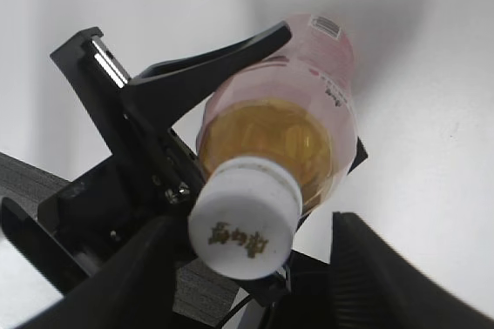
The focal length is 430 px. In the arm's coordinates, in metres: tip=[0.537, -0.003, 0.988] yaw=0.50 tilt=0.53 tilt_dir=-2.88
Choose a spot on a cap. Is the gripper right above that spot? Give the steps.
Cap: at (240, 219)
Going straight down, the gripper lands at: (253, 243)
Error right in the picture ≈ 0.004 m
Error up in the picture ≈ 0.014 m
Picture right, in the arm's axes = (cos(yaw), sin(yaw)) = (cos(0.50), sin(0.50)) = (0.878, 0.479)
Picture up, in the arm's axes = (-sin(yaw), cos(yaw)) = (-0.479, 0.878)
Move = error right × picture right + error up × picture up = 0.004 × (0.878, 0.479) + 0.014 × (-0.479, 0.878) = (-0.003, 0.014) m
New position = tip + move = (0.537, -0.003) + (-0.003, 0.014) = (0.534, 0.011) m
Distance to move = √((-0.003)² + 0.014²) = 0.014 m
Lined up (within 0.02 m)? 0.014 < 0.02, so yes
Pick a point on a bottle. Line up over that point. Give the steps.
Bottle: at (282, 127)
Going straight down, the gripper lands at: (253, 243)
Error right in the picture ≈ 0.000 m
Error up in the picture ≈ 0.029 m
Picture right, in the arm's axes = (cos(yaw), sin(yaw)) = (cos(0.50), sin(0.50)) = (0.878, 0.479)
Picture up, in the arm's axes = (-sin(yaw), cos(yaw)) = (-0.479, 0.878)
Move = error right × picture right + error up × picture up = 0.000 × (0.878, 0.479) + 0.029 × (-0.479, 0.878) = (-0.014, 0.025) m
New position = tip + move = (0.537, -0.003) + (-0.014, 0.025) = (0.523, 0.022) m
Distance to move = √((-0.014)² + 0.025²) = 0.029 m
Lined up to begin with (within 0.02 m)? 0.029 ≥ 0.02, so no
